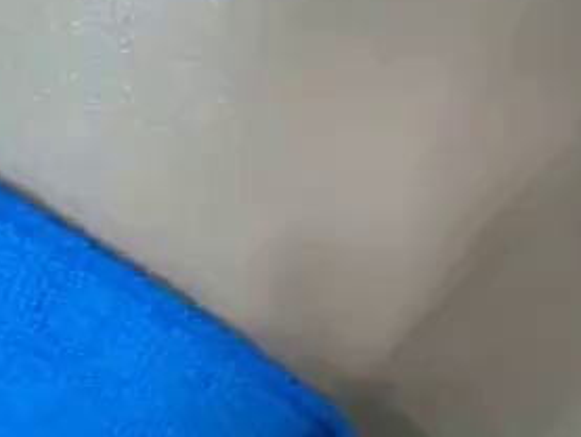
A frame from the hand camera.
Input: How far is the surface at (483, 385) from where the picture was taken?
Output: Around 15.6 cm.
Input: How far is the surface at (196, 30) from where the picture was taken?
Output: Around 14.1 cm.
Input: dist the surface at (196, 30) to the surface at (514, 330)?
Output: Around 7.9 cm.
Input: Tell which is farther away: the surface at (227, 314) or the surface at (517, 103).
Output: The surface at (227, 314).
Input: Where along the depth axis is the surface at (485, 198), counting from the camera?
Output: Around 14.3 cm.
Input: Along the viewing direction, how far away is the surface at (59, 64)?
Output: Around 14.6 cm.
Input: Less than 10 cm between the lens and the surface at (514, 330)?
Output: No.
Input: dist the surface at (517, 103) to the surface at (483, 385)?
Output: Around 5.6 cm.
